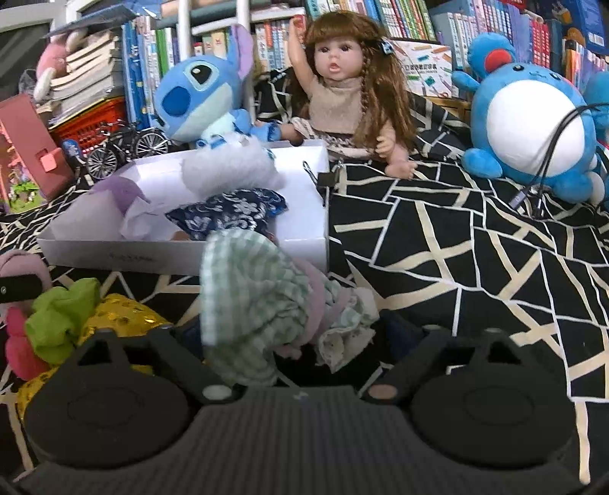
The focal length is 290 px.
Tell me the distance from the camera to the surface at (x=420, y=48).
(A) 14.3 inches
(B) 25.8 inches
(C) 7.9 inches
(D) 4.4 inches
A
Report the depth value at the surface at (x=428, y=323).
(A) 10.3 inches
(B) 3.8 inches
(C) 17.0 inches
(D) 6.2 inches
D
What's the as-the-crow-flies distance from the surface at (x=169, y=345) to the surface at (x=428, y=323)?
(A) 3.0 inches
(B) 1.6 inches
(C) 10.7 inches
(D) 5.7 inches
D
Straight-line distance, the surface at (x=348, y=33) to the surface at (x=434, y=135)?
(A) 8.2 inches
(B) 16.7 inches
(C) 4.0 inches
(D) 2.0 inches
A
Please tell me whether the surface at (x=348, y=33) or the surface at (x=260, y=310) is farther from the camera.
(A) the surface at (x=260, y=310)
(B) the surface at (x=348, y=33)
B
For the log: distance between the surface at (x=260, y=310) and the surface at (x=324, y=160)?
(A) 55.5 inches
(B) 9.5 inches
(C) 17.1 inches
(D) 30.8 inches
B
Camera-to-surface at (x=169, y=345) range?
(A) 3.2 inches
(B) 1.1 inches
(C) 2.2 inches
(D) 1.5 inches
A
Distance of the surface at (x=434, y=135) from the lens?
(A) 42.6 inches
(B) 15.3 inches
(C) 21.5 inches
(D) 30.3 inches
B
